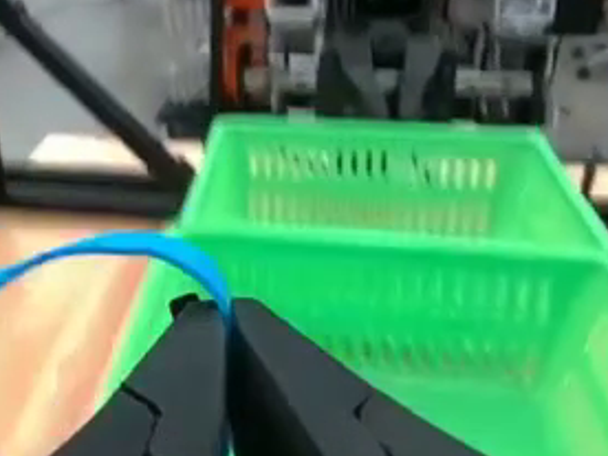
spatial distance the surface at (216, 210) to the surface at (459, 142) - 12.3 cm.
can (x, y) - No can visible.
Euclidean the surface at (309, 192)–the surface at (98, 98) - 31.2 cm.
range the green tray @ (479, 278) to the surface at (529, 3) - 195.3 cm.
